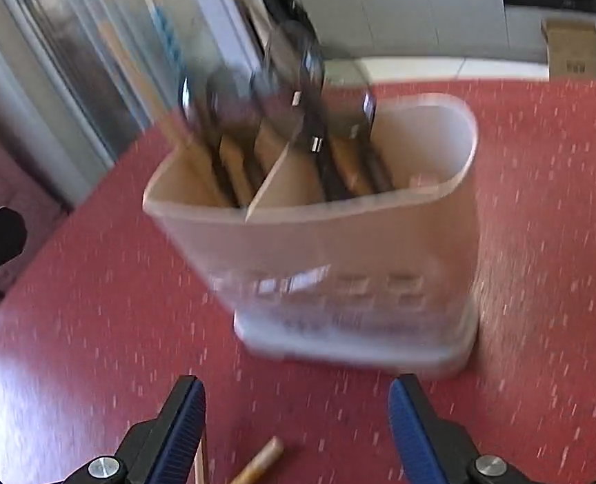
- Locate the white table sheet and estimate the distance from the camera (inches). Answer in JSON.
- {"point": null, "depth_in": null}
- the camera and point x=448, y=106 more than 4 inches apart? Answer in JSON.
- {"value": true}
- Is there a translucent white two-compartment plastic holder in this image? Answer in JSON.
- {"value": true}
